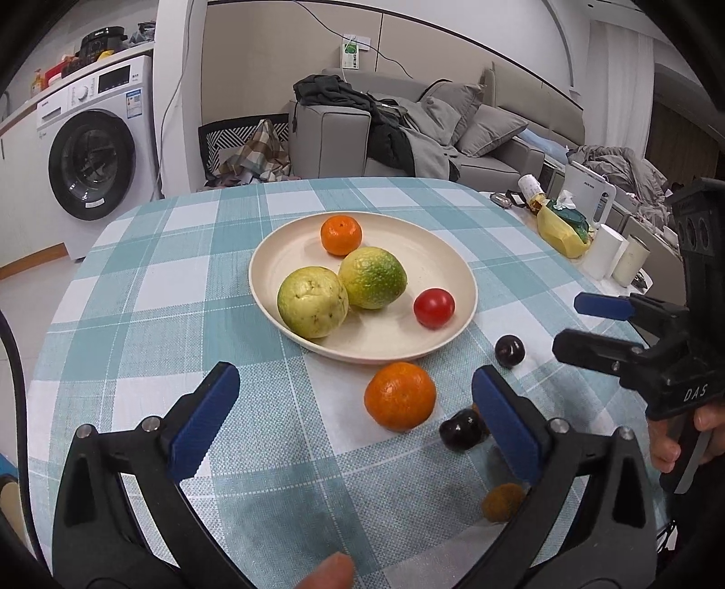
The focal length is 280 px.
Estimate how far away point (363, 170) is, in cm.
100.4
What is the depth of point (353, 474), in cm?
13.0
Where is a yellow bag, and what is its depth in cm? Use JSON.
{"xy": [557, 234], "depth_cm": 53.5}
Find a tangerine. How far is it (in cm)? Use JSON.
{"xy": [401, 393], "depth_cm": 14.0}
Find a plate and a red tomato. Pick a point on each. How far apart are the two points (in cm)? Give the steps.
Plate: at (389, 334), depth ≈ 20.9 cm
Red tomato: at (434, 305), depth ≈ 20.4 cm
Gap in the image plane ≈ 4.1 cm
Depth gap = 20.9 − 20.4 = 0.5 cm
Distance = √(gap in the image plane² + depth gap²) = √(4.1² + 0.5²) = 4.1 cm
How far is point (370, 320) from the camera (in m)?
0.219
